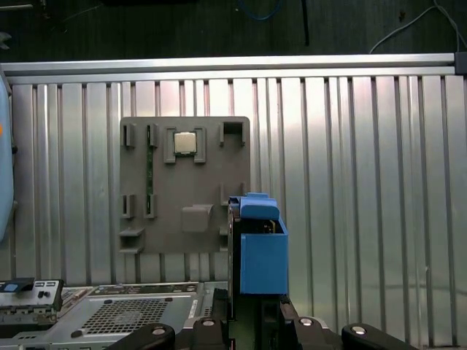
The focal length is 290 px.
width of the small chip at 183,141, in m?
0.033 m
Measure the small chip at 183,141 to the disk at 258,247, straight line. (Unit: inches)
13.6 in
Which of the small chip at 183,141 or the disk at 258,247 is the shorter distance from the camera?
the disk
